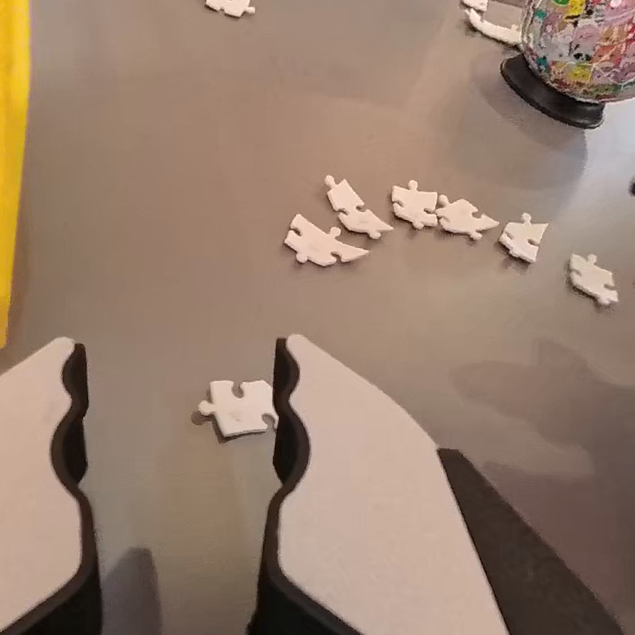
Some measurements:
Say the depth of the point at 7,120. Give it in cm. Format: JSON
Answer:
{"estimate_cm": 12.3}
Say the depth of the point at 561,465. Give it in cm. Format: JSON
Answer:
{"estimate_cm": 27.2}
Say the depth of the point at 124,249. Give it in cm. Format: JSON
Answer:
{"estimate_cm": 24.0}
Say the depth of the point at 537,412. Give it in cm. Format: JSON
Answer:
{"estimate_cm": 28.7}
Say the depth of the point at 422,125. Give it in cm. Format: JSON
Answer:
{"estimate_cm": 41.9}
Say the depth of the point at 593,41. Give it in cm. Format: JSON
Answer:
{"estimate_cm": 45.8}
